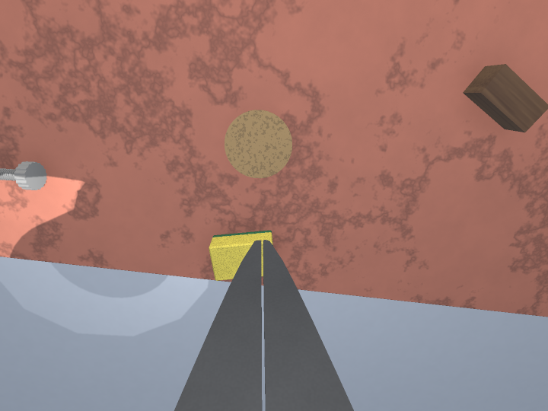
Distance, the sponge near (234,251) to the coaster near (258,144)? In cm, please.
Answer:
15.9 cm
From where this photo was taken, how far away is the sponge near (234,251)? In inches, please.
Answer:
16.4 in
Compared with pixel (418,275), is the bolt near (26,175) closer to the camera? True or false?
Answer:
true
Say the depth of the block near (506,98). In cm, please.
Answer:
35.0 cm
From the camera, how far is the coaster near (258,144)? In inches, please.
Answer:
15.4 in
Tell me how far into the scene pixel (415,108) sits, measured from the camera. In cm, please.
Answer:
38.4 cm
